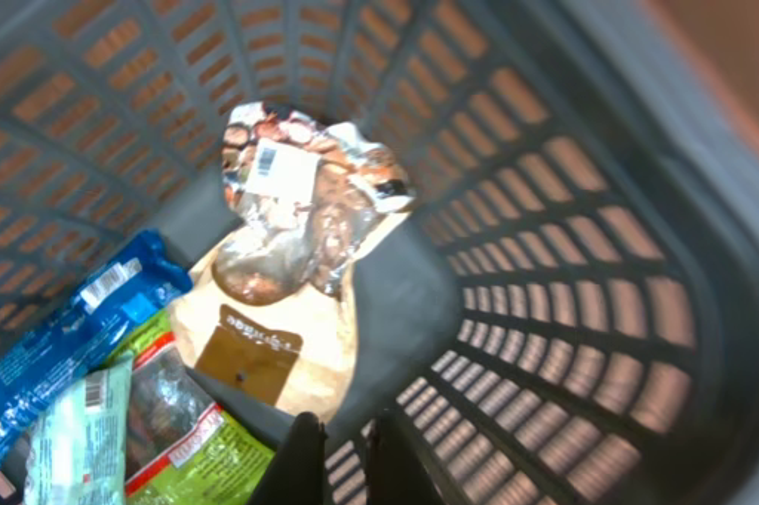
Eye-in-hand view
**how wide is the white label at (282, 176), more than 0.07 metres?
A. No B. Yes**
A.

